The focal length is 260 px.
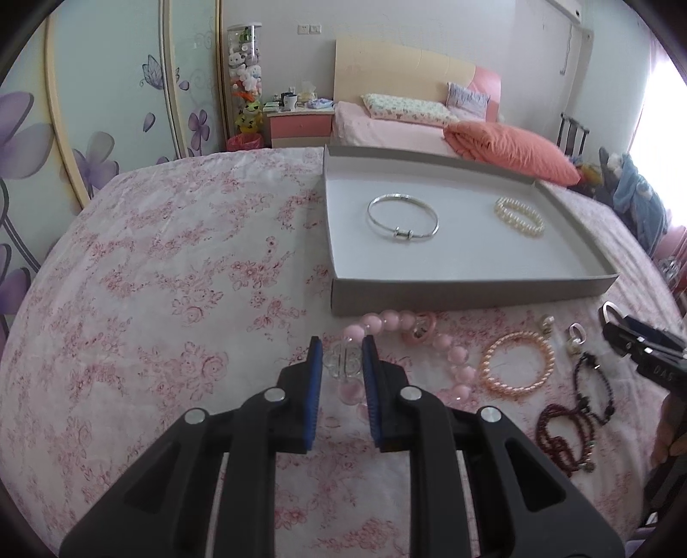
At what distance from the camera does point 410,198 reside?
0.262 metres

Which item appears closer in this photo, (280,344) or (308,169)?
(280,344)

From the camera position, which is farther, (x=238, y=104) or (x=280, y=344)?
(x=238, y=104)

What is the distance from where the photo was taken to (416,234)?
227mm

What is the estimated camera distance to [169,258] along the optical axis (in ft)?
0.628

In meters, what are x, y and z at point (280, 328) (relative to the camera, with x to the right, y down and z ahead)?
(-0.038, 0.030, 0.158)

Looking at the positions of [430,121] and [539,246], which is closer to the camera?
[539,246]

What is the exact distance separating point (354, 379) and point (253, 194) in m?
0.218

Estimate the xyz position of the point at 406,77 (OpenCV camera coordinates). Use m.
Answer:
(0.506, -1.597, 1.575)

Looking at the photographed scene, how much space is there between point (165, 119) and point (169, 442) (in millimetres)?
1476

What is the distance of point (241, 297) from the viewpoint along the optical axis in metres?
0.171

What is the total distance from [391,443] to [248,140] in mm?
2022

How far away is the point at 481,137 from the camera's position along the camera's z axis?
99.5 centimetres

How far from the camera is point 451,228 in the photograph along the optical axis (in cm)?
23.9

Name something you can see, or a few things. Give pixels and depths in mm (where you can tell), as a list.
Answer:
- grey tray [472, 293]: 158 mm
- orange duvet [510, 153]: 932 mm
- floral sheet [180, 274]: 180 mm
- thin silver bangle [402, 216]
- white pearl bracelet [518, 215]
- pink pearl bracelet [518, 363]

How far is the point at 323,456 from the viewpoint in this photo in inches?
4.36

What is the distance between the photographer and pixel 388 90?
1662mm

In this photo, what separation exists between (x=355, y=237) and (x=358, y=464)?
0.167 metres
